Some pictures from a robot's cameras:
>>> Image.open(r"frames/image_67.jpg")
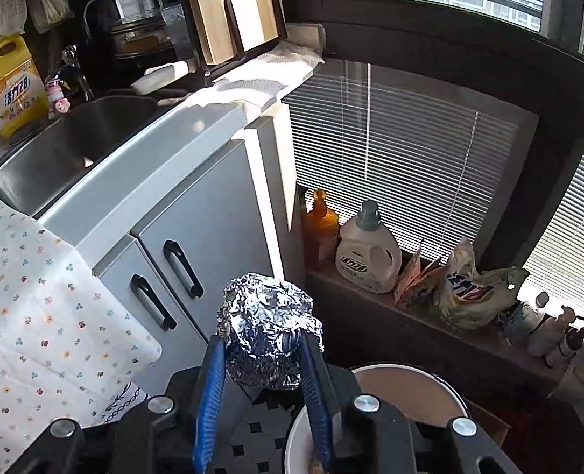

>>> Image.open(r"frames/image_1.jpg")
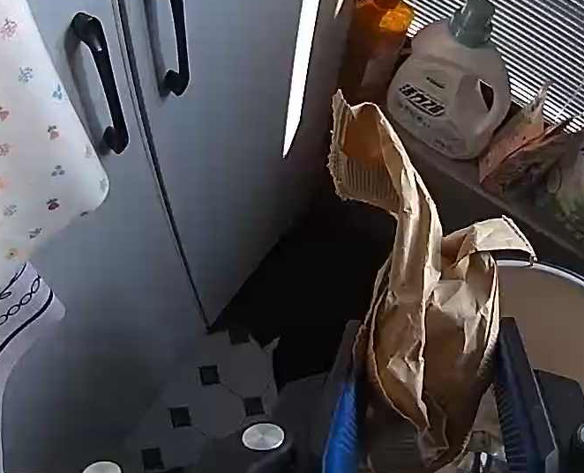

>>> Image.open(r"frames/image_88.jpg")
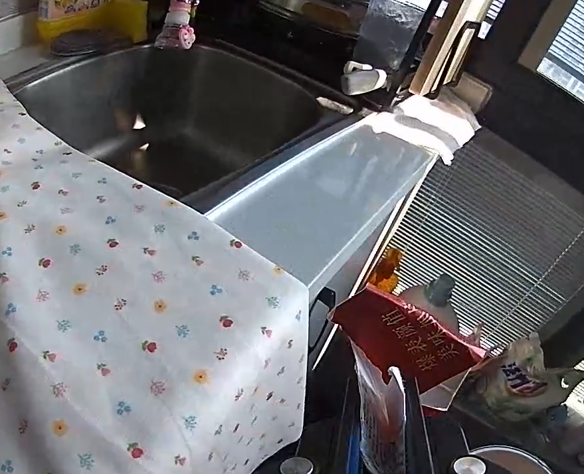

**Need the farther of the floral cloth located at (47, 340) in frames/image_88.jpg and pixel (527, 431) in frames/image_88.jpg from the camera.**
pixel (527, 431) in frames/image_88.jpg

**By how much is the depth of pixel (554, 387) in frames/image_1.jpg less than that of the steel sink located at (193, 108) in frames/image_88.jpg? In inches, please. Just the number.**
18.9

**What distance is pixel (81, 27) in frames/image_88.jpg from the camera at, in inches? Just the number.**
18.2

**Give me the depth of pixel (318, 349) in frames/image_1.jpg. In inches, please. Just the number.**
38.7

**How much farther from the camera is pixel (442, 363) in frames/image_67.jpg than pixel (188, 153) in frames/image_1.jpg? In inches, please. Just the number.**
12.1

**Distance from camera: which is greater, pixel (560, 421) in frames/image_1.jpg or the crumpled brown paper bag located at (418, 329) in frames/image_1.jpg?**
crumpled brown paper bag located at (418, 329) in frames/image_1.jpg

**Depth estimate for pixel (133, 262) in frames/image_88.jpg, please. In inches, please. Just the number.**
8.7

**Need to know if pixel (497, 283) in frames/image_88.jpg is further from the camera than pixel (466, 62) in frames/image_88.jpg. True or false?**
true

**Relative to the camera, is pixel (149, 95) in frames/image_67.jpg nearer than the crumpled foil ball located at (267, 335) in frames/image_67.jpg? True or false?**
false

